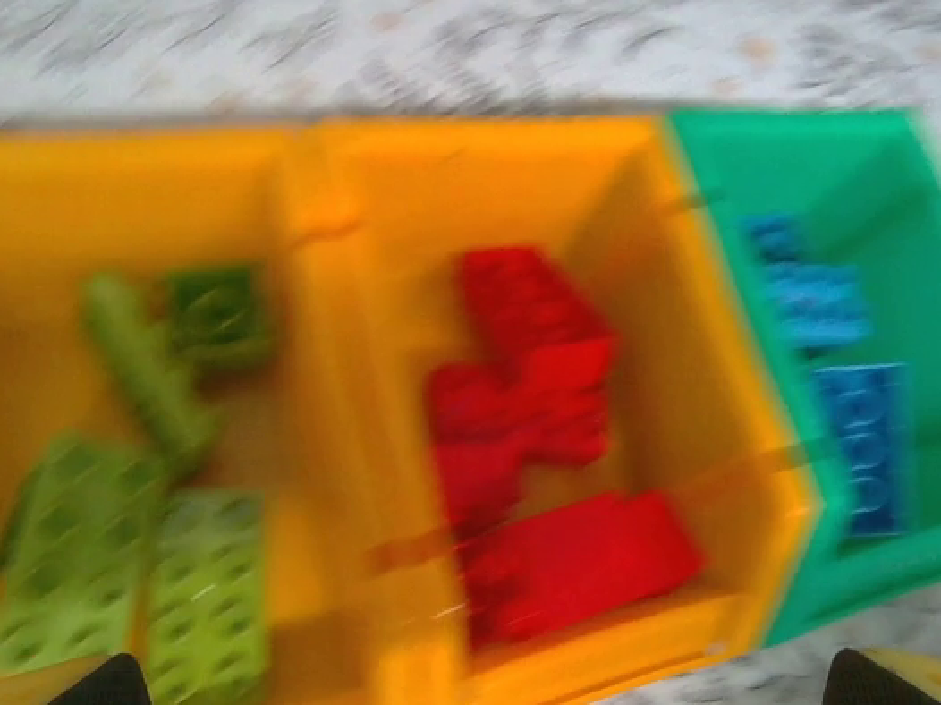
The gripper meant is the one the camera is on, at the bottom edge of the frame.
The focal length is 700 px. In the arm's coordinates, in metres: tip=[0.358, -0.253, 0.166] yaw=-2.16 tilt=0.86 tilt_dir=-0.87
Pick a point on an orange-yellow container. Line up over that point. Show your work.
Orange-yellow container: at (585, 188)
Where the gripper would land: (377, 690)
Offset right in the picture ≈ 0.067 m
Offset up in the picture ≈ 0.166 m
Picture right, in the arm's axes = (cos(yaw), sin(yaw)) = (cos(-2.16), sin(-2.16)) = (-0.556, -0.831)
Picture up, in the arm's axes = (-sin(yaw), cos(yaw)) = (0.831, -0.556)
Move = offset right · picture right + offset up · picture up = 0.067 · (-0.556, -0.831) + 0.166 · (0.831, -0.556) = (0.101, -0.148) m
Target = tip + move = (0.358, -0.253) + (0.101, -0.148) = (0.459, -0.401) m
Length of the move = √(0.101² + (-0.148)²) = 0.179 m
Lined up before moving (within 0.02 m)? 0.179 ≥ 0.02, so no
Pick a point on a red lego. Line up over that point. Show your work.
Red lego: at (546, 335)
Where the gripper would land: (377, 690)
Offset right in the picture ≈ 0.056 m
Offset up in the picture ≈ 0.113 m
Picture right, in the arm's axes = (cos(yaw), sin(yaw)) = (cos(-2.16), sin(-2.16)) = (-0.556, -0.831)
Picture up, in the arm's axes = (-sin(yaw), cos(yaw)) = (0.831, -0.556)
Move = offset right · picture right + offset up · picture up = 0.056 · (-0.556, -0.831) + 0.113 · (0.831, -0.556) = (0.063, -0.109) m
Target = tip + move = (0.358, -0.253) + (0.063, -0.109) = (0.421, -0.362) m
Length of the move = √(0.063² + (-0.109)²) = 0.126 m
Lined up before moving (within 0.02 m)? 0.126 ≥ 0.02, so no
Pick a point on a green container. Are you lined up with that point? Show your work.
Green container: at (852, 174)
Where the gripper would land: (377, 690)
Offset right in the picture ≈ 0.191 m
Offset up in the picture ≈ 0.201 m
Picture right, in the arm's axes = (cos(yaw), sin(yaw)) = (cos(-2.16), sin(-2.16)) = (-0.556, -0.831)
Picture up, in the arm's axes = (-sin(yaw), cos(yaw)) = (0.831, -0.556)
Move = offset right · picture right + offset up · picture up = 0.191 · (-0.556, -0.831) + 0.201 · (0.831, -0.556) = (0.061, -0.270) m
Target = tip + move = (0.358, -0.253) + (0.061, -0.270) = (0.419, -0.523) m
Length of the move = √(0.061² + (-0.270)²) = 0.277 m
Lined up (within 0.02 m)? 0.277 ≥ 0.02, so no
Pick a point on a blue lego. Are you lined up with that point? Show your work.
Blue lego: at (864, 398)
Where the gripper would land: (377, 690)
Offset right in the picture ≈ 0.183 m
Offset up in the picture ≈ 0.103 m
Picture right, in the arm's axes = (cos(yaw), sin(yaw)) = (cos(-2.16), sin(-2.16)) = (-0.556, -0.831)
Picture up, in the arm's axes = (-sin(yaw), cos(yaw)) = (0.831, -0.556)
Move = offset right · picture right + offset up · picture up = 0.183 · (-0.556, -0.831) + 0.103 · (0.831, -0.556) = (-0.016, -0.209) m
Target = tip + move = (0.358, -0.253) + (-0.016, -0.209) = (0.342, -0.462) m
Length of the move = √((-0.016)² + (-0.209)²) = 0.210 m
Lined up (within 0.02 m)? 0.210 ≥ 0.02, so no
